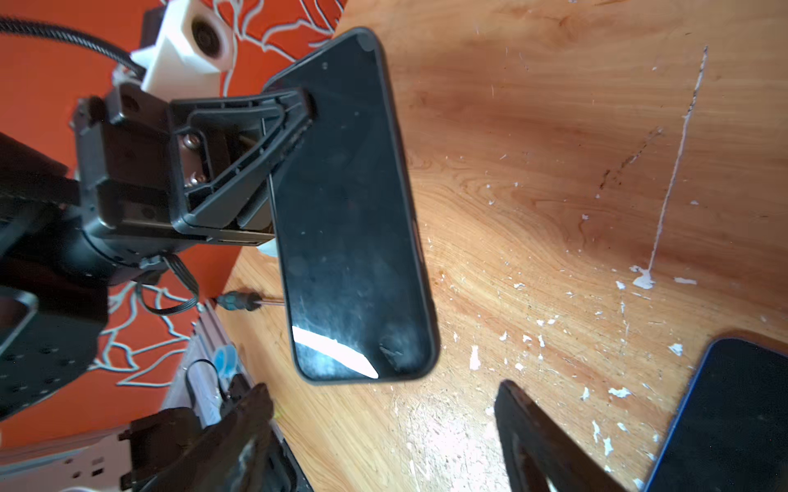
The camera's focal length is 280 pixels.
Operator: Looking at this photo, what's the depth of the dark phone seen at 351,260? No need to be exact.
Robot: approximately 12 cm
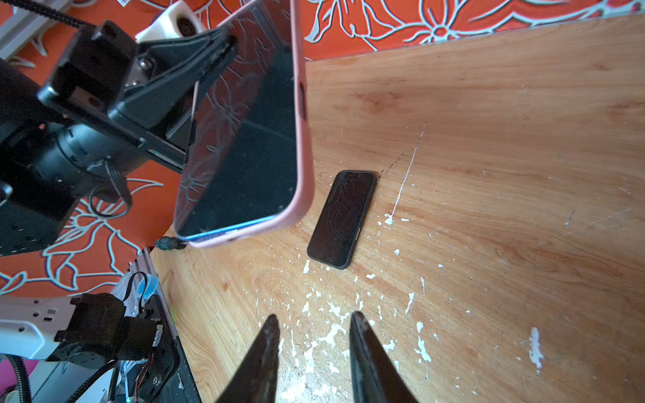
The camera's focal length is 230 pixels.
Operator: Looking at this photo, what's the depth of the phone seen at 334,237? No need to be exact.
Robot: approximately 34 cm
